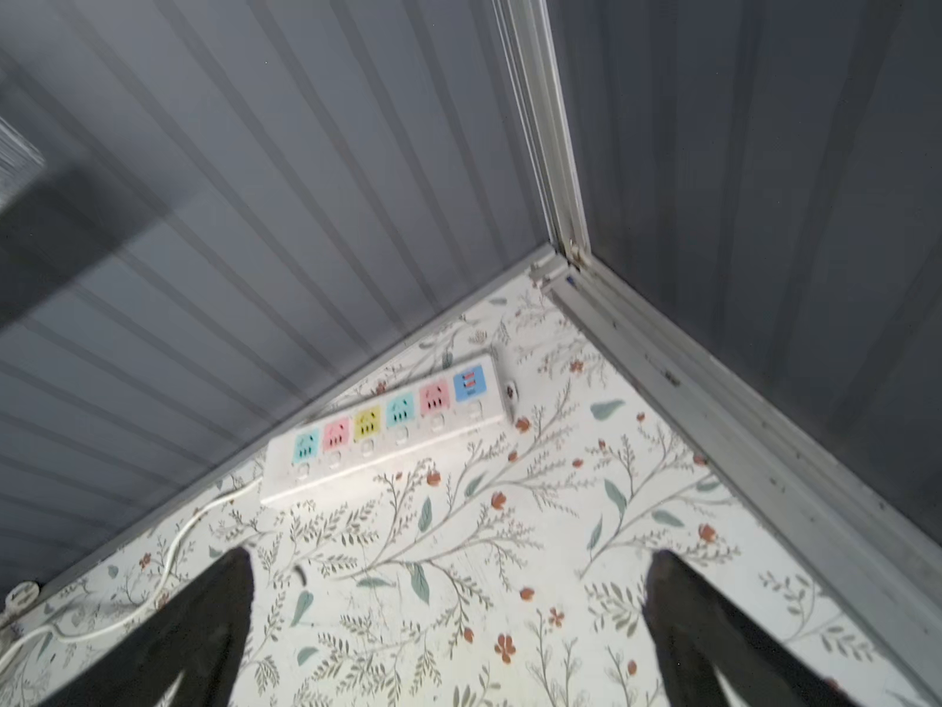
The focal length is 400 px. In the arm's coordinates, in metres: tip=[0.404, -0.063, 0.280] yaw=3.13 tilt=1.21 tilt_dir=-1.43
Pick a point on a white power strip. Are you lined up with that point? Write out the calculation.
White power strip: pixel (453, 403)
Spot straight below the gripper: (593, 662)
Gap right in the image ~ -0.089 m
Gap up in the image ~ 0.206 m
Image right, in the arm's axes = (cos(yaw), sin(yaw)) = (cos(3.13), sin(3.13)) = (-1.000, 0.012)
Image up, in the arm's axes = (-sin(yaw), cos(yaw)) = (-0.012, -1.000)
Move = gap right * image right + gap up * image up = -0.089 * (-1.000, 0.012) + 0.206 * (-0.012, -1.000) = (0.087, -0.207) m
Target = tip + move = (0.404, -0.063) + (0.087, -0.207) = (0.491, -0.270) m
Distance to move = sqrt(0.087**2 + (-0.207)**2) = 0.225 m
Lined up (within 0.02 m)? 0.225 >= 0.02, so no
